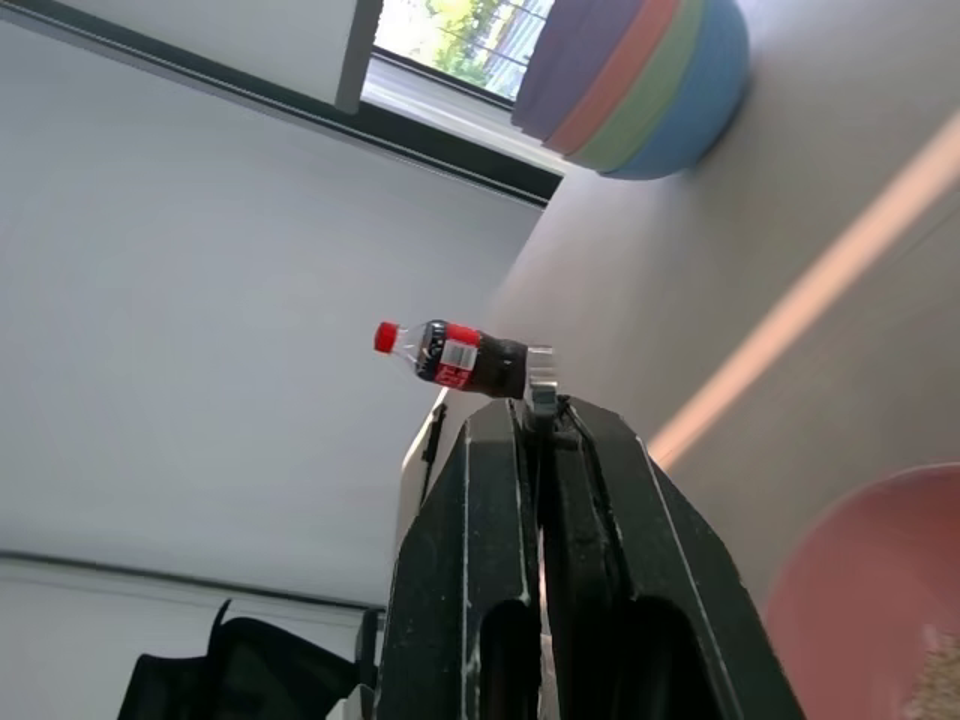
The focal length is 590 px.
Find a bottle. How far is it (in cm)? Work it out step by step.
Location: (455, 356)
Endpoints: (444, 384), (459, 326)
Span in pixels = √((459 − 444)² + (384 − 326)²) = 60 px
Physical span ≈ 5.3 cm
Depth = focal length × physical span / span in pixels = 590 × 5.3 / 60 = 52.1 cm
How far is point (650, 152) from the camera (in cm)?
34.6
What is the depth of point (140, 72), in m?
0.82
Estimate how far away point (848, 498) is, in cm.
21.8
